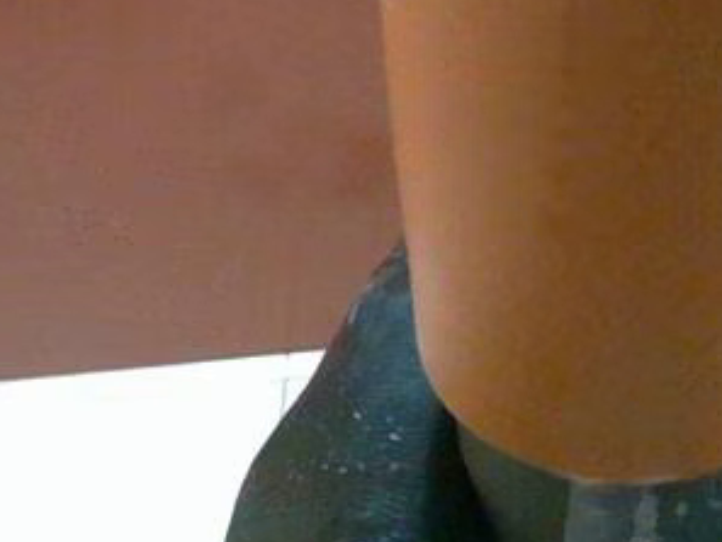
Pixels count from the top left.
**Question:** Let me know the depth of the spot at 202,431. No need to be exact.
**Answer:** ~98 centimeters

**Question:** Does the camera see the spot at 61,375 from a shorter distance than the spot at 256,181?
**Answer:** no

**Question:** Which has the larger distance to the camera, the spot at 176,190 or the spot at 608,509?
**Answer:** the spot at 176,190

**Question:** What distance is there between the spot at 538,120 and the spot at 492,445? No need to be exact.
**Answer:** ~2 centimeters

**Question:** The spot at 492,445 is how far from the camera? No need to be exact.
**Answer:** ~6 centimeters

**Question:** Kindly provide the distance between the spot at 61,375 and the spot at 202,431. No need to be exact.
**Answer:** ~18 centimeters

